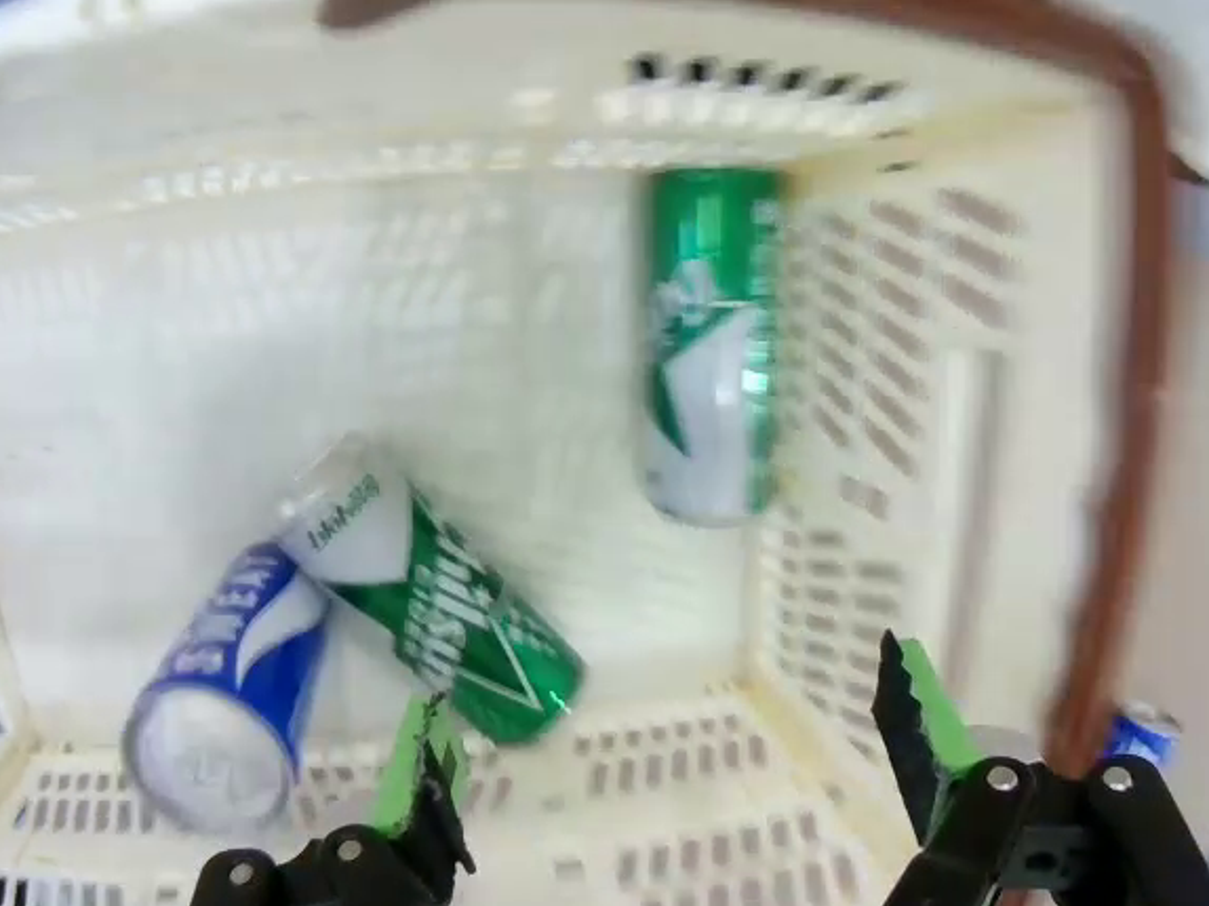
> Which is more close to camera, the green can @ x=363, y=532 or the blue can @ x=1144, y=732?
It looks like the green can is nearer.
> Tell me how wide the green can @ x=363, y=532 is.
41 mm
> Estimate the true distance between the green can @ x=363, y=532 and the blue can @ x=1144, y=732.
About 518 mm apart.
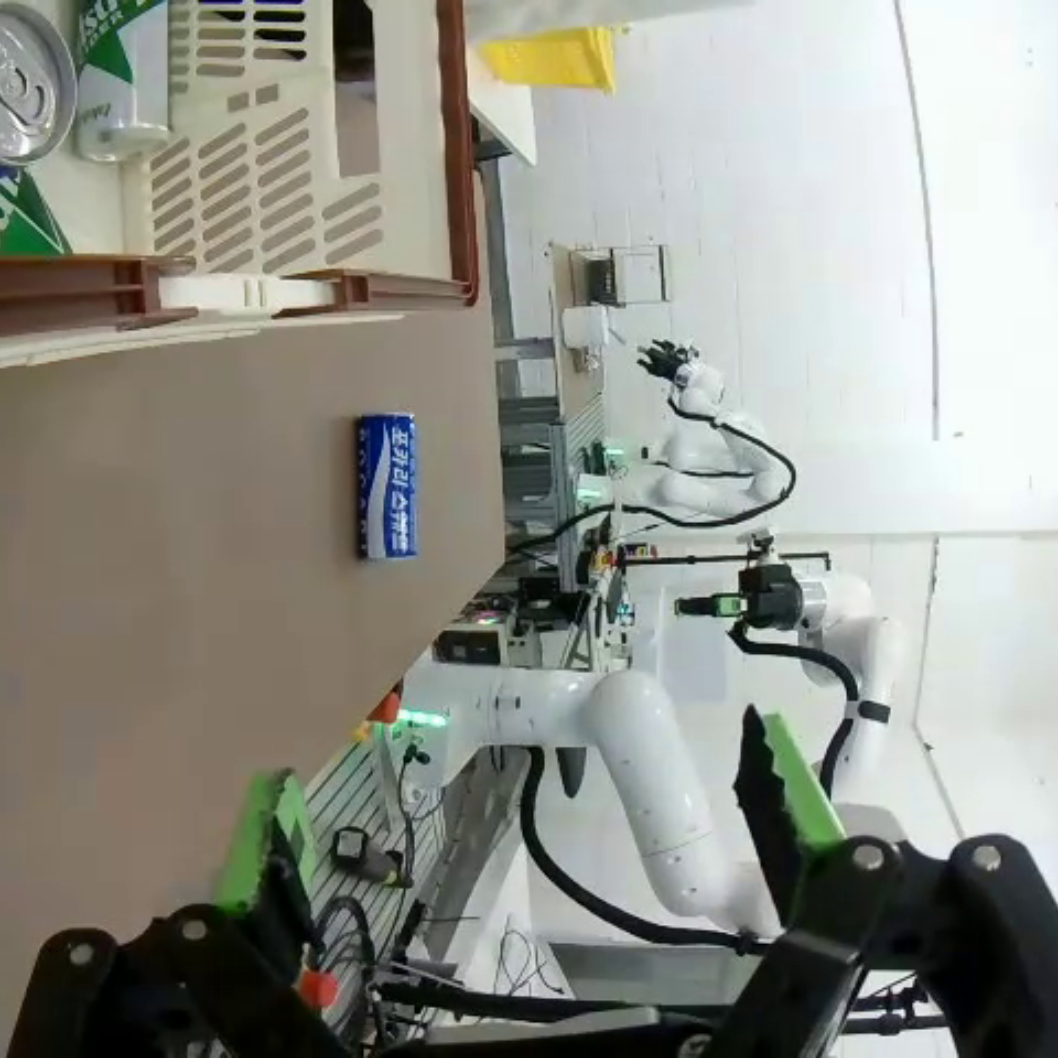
> Which is more close to camera, the green can @ x=3, y=219 or the blue can @ x=384, y=435?
It looks like the green can is nearer.
> Tell me how wide the blue can @ x=384, y=435 is.
52 mm
> Estimate the true distance between the green can @ x=3, y=219 and the blue can @ x=384, y=435.
About 455 mm apart.
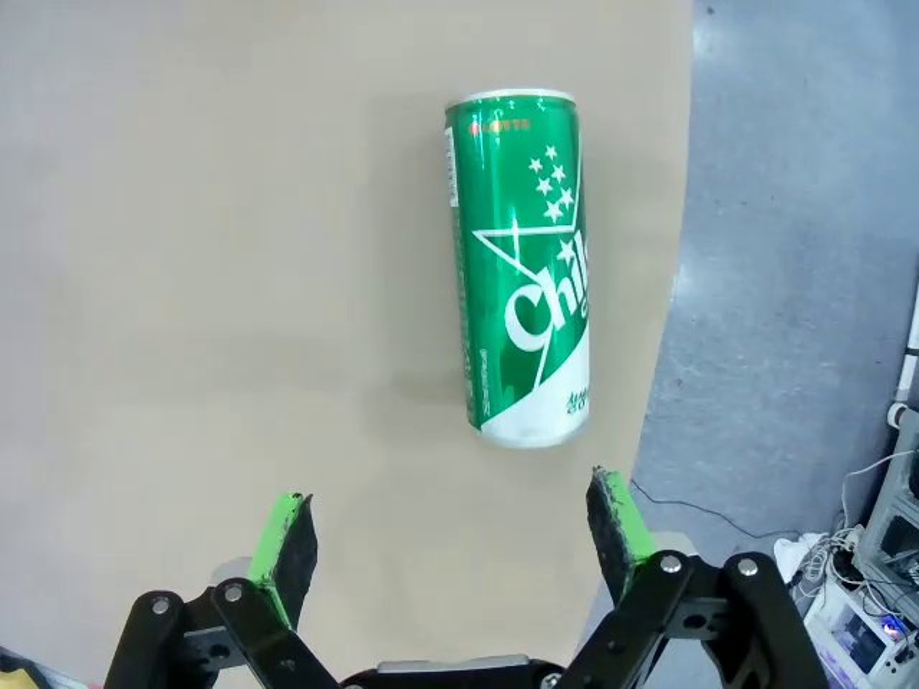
> Tell me how wide the can @ x=514, y=178 is.
51 mm
